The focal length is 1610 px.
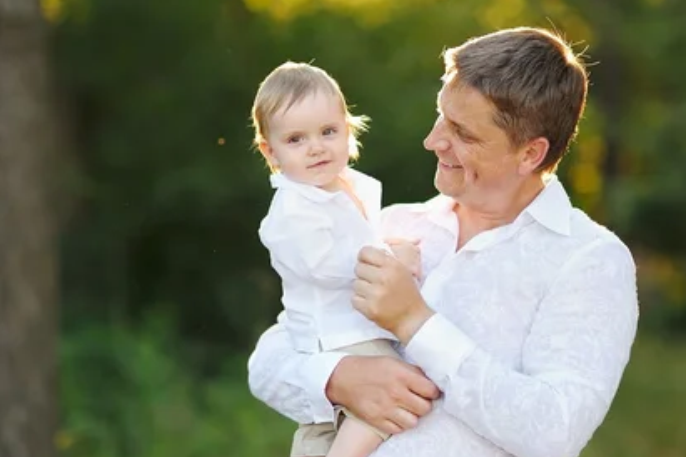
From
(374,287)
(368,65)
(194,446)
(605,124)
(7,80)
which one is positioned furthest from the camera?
(605,124)

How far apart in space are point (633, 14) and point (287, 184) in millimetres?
11380

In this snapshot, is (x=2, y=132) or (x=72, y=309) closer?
(x=2, y=132)

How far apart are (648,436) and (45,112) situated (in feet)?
17.8

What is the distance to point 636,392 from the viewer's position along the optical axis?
1227 cm

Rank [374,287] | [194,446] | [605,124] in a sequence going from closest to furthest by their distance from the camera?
[374,287]
[194,446]
[605,124]

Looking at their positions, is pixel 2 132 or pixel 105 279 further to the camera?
pixel 105 279

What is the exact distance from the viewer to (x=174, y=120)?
1095 centimetres

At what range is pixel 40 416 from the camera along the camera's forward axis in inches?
261

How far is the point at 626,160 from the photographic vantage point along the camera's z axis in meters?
22.5

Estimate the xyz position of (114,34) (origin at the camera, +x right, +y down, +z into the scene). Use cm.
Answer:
(-149, -127, 1051)

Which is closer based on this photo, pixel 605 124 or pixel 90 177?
pixel 90 177

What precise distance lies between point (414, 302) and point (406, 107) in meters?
8.17

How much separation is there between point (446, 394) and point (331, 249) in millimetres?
372

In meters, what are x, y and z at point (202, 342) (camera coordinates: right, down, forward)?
(-0.99, 0.80, 11.31)

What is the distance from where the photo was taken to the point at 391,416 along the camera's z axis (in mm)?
2490

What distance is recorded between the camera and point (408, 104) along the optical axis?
419 inches

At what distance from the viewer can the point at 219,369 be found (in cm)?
1119

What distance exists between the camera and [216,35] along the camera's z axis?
10.7 meters

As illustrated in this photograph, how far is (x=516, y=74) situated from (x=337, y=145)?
15.4 inches

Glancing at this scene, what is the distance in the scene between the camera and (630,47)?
15489 millimetres

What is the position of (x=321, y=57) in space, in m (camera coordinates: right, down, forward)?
(-0.15, -1.15, 10.86)

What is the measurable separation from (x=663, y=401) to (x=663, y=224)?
9.55 ft
